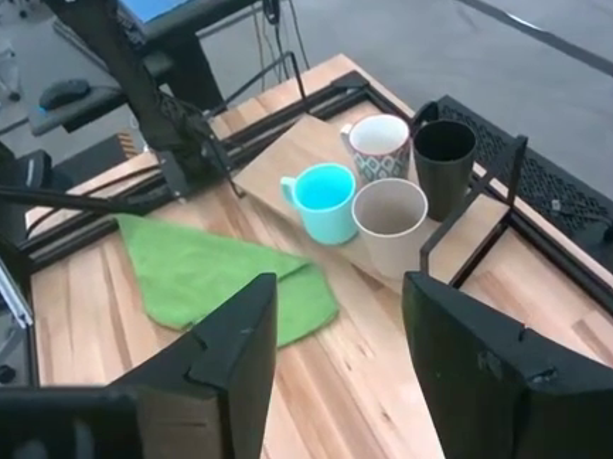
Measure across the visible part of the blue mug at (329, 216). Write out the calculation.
Actual size ≈ 11.1 cm
Opposite edges: (313, 168), (338, 243)
Apparent size = √((338 - 313)² + (243 - 168)²) = 79 px
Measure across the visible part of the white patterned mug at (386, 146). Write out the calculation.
Actual size ≈ 8.2 cm
Opposite edges: (349, 151), (409, 144)
Apparent size = √((409 - 349)² + (151 - 144)²) = 60 px
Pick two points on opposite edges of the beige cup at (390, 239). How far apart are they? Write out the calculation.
Actual size ≈ 12.7 cm
Opposite edges: (388, 178), (392, 276)
Apparent size = √((392 - 388)² + (276 - 178)²) = 98 px
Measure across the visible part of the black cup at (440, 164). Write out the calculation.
Actual size ≈ 6.7 cm
Opposite edges: (415, 164), (472, 164)
Apparent size = 472 - 415 = 57 px
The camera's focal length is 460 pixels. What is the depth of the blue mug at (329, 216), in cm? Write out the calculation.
Distance = focal length · actual size / apparent size = 460 · 11.1 / 79 = 64.6 cm
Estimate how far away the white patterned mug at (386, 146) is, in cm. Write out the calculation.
Distance = focal length · actual size / apparent size = 460 · 8.2 / 60 = 62.9 cm
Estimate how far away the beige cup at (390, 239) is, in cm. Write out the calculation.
Distance = focal length · actual size / apparent size = 460 · 12.7 / 98 = 59.6 cm
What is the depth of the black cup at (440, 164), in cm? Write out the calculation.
Distance = focal length · actual size / apparent size = 460 · 6.7 / 57 = 54.1 cm
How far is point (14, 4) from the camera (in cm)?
335.6
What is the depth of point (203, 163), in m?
0.87
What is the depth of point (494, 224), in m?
0.63
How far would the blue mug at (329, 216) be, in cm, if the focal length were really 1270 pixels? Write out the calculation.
Distance = focal length · actual size / apparent size = 1270 · 11.1 / 79 = 178.4 cm
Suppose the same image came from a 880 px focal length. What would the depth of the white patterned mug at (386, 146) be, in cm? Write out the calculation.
Distance = focal length · actual size / apparent size = 880 · 8.2 / 60 = 120.3 cm
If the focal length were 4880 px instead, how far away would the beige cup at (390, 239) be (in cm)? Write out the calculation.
Distance = focal length · actual size / apparent size = 4880 · 12.7 / 98 = 632.4 cm
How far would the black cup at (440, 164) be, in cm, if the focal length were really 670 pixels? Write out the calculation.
Distance = focal length · actual size / apparent size = 670 · 6.7 / 57 = 78.8 cm
